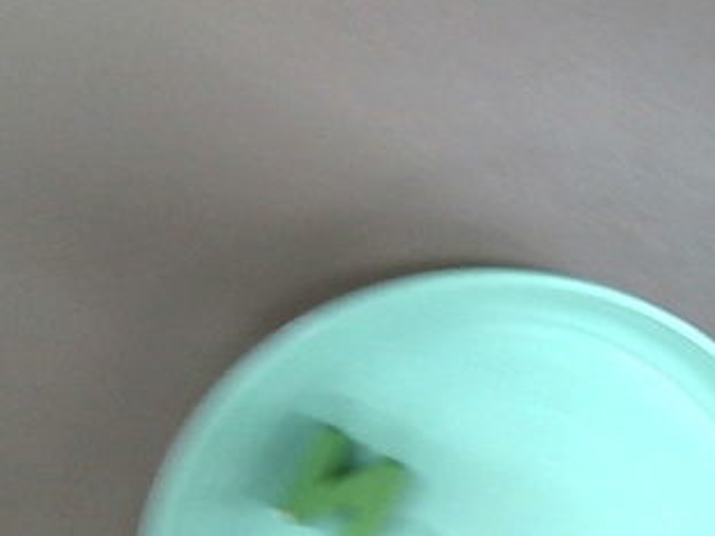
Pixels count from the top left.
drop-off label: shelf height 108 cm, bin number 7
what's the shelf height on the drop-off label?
the shelf height is 108 cm.
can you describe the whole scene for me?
a round, pale mint-colored dish sits on a plain grayish-brown surface, with part of it cut off by the edge of the photo. a small green piece shaped like an m or n is lying in it. the picture is pretty blurry and the rest of the surface looks empty.
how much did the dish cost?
i can't tell the price from a photo.
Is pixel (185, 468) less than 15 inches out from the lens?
yep
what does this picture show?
it's a blurry shot of a green letter-like piece in a round mint-colored dish on a grayish-brown surface.
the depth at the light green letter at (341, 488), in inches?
10.1 inches
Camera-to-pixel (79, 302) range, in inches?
10.7 inches
